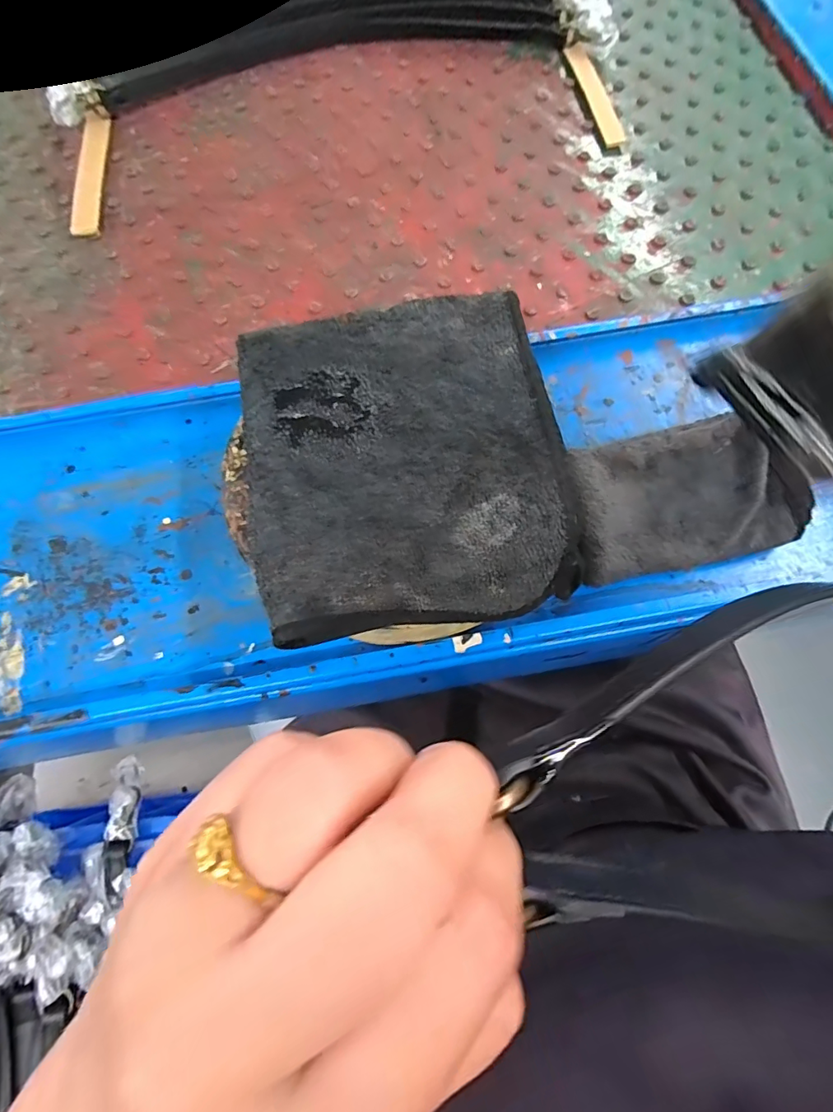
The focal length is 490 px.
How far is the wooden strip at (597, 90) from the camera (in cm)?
44.8
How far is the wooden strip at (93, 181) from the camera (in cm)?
43.5
